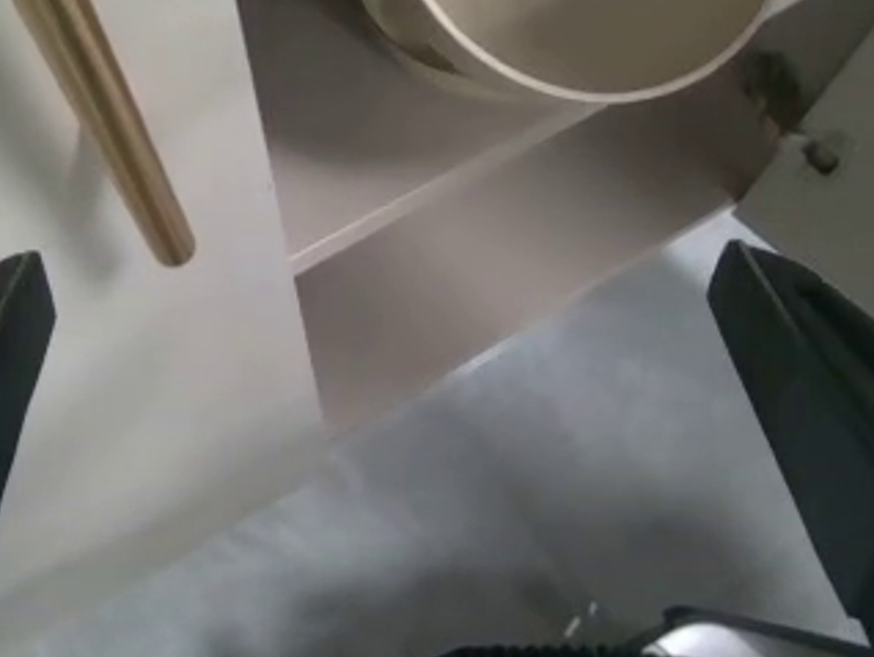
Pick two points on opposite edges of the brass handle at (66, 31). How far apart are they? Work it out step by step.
True size ~ 1.1 cm
Edges: (38, 45), (98, 17)
Size in pixels = sqrt((98 - 38)**2 + (45 - 17)**2) = 66 px
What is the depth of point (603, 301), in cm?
81.3
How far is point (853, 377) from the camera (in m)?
0.094
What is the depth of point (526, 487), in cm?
77.1
